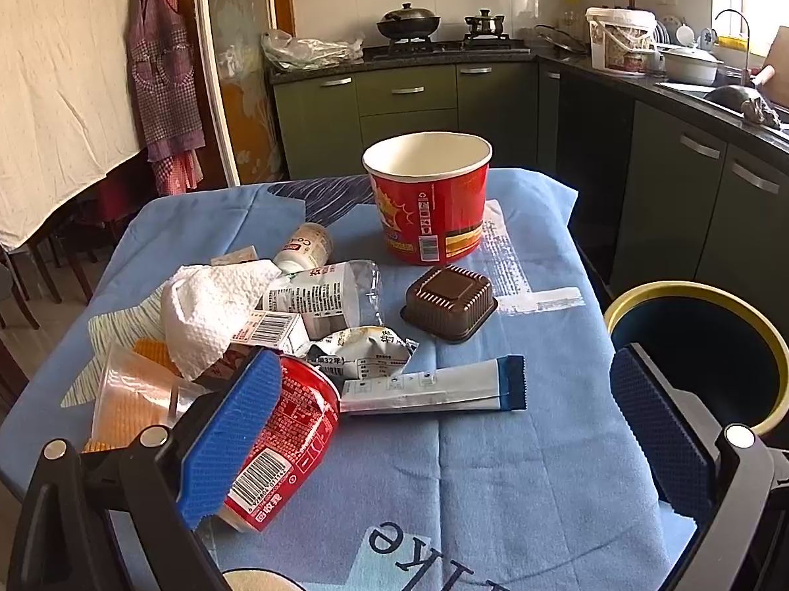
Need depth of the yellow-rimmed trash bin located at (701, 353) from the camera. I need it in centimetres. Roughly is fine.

That's 42 centimetres.

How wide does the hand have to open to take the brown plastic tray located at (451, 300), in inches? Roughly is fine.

Probably around 3 inches.

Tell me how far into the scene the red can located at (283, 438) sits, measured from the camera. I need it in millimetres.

I'd say 194 millimetres.

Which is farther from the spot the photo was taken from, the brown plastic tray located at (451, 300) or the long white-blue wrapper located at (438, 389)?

I think the brown plastic tray.

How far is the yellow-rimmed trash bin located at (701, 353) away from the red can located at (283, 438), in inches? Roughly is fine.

That's roughly 19 inches.

